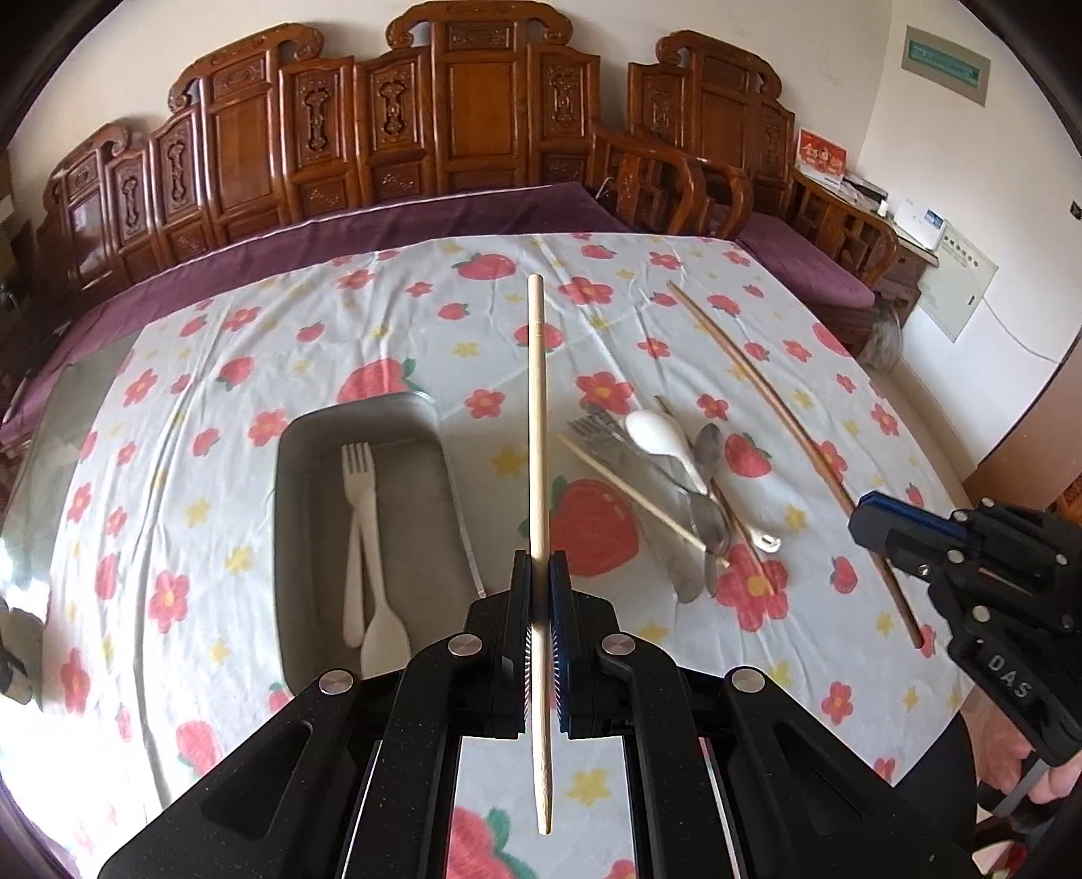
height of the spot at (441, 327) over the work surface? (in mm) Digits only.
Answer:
0
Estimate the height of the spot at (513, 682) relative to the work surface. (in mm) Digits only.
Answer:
183
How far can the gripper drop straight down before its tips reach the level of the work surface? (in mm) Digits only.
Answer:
141
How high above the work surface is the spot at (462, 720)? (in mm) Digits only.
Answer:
184
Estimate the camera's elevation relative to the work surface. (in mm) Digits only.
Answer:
267
